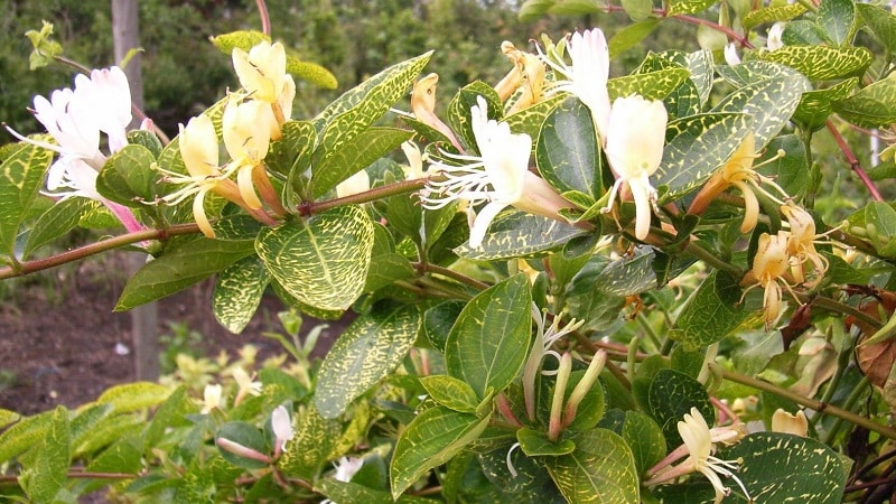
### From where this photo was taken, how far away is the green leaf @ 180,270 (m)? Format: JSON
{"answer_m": 0.360}

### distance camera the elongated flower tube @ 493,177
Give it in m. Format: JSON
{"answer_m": 0.315}

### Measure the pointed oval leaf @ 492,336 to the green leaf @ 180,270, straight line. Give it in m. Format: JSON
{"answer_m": 0.089}

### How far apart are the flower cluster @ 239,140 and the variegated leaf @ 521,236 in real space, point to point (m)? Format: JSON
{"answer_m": 0.079}

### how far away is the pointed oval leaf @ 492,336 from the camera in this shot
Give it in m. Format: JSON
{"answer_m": 0.348}

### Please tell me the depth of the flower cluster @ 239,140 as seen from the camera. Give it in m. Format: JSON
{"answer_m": 0.329}

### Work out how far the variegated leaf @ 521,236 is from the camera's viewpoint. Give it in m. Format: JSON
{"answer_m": 0.344}

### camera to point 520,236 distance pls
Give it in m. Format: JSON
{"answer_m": 0.345}

